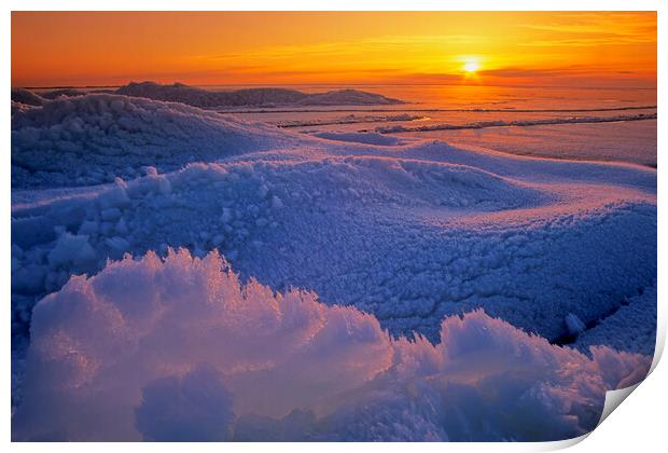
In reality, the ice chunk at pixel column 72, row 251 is 16 centimetres wide.
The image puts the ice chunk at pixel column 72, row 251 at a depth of 303 centimetres.
